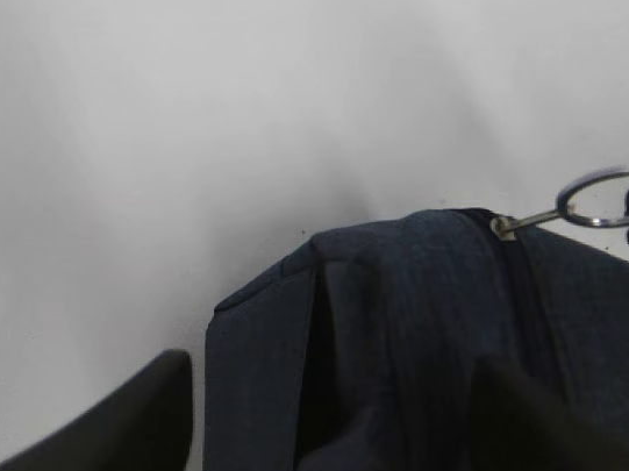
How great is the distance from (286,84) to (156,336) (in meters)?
0.176

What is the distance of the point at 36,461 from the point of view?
0.075 metres

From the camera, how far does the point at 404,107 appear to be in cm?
37.9

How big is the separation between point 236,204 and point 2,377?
0.150 meters

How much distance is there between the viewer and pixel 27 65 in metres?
0.343

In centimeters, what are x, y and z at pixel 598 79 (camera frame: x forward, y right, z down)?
(41.6, 20.7, -11.3)

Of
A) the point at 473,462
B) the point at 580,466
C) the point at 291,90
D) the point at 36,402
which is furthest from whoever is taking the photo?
the point at 291,90

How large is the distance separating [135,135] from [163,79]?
41 mm

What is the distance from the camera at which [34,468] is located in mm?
73

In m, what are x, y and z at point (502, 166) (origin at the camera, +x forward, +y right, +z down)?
(0.380, 0.126, -0.046)

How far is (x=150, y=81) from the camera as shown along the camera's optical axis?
0.353 m

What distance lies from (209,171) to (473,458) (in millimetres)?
260

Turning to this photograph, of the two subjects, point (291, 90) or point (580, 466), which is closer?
point (580, 466)

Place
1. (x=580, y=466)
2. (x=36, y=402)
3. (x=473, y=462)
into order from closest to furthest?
(x=580, y=466)
(x=473, y=462)
(x=36, y=402)

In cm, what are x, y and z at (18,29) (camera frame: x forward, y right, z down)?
(34.8, -17.8, -12.4)

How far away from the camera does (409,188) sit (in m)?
0.364

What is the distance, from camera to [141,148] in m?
0.340

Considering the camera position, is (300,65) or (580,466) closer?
(580,466)

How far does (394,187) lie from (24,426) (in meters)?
0.242

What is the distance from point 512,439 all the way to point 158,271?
0.839ft

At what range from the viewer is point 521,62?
1.336 feet

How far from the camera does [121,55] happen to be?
35.5cm

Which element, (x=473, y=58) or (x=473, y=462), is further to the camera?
(x=473, y=58)
